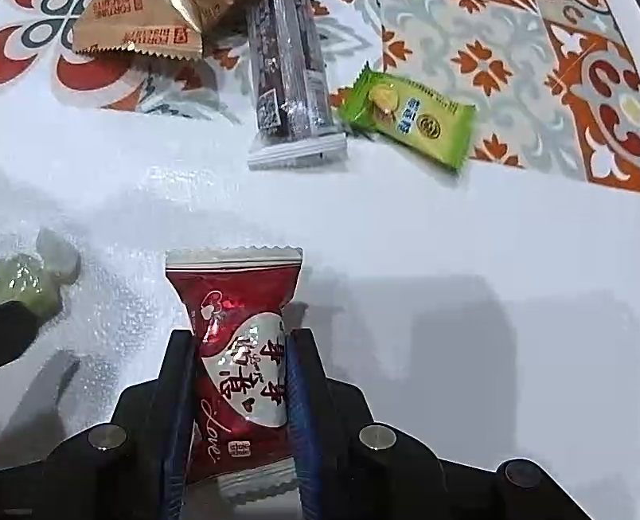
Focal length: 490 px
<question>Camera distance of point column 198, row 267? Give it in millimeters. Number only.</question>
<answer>122</answer>
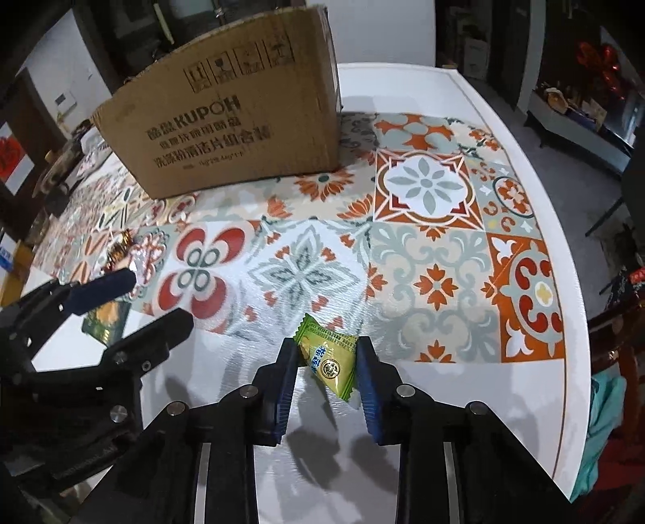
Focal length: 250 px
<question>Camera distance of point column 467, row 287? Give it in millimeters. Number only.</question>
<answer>148</answer>
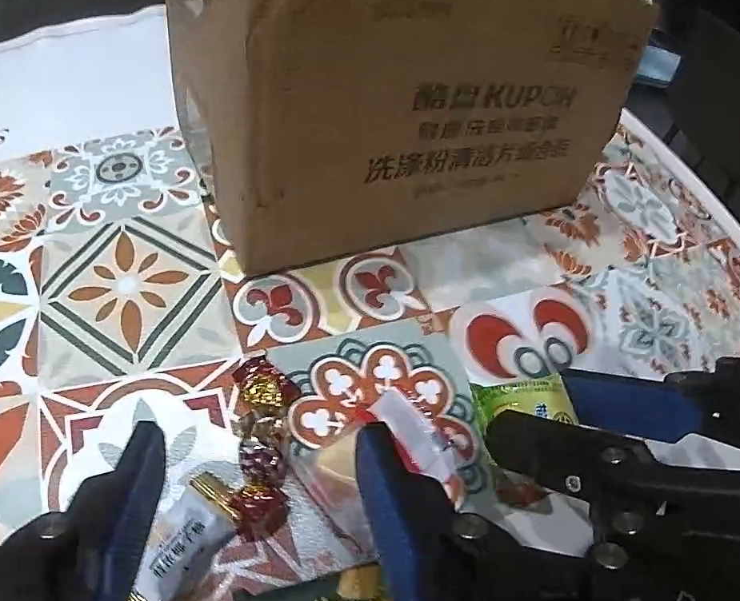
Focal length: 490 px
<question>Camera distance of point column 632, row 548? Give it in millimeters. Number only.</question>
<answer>77</answer>
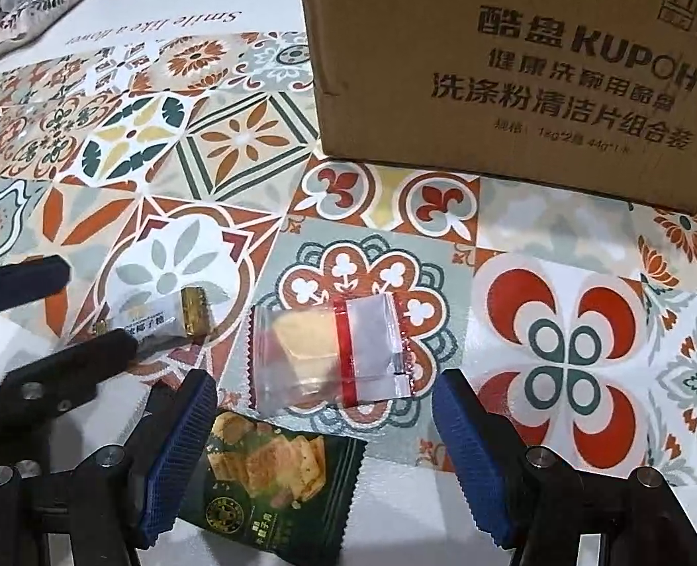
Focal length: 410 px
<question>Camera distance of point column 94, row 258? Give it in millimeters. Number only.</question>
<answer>194</answer>
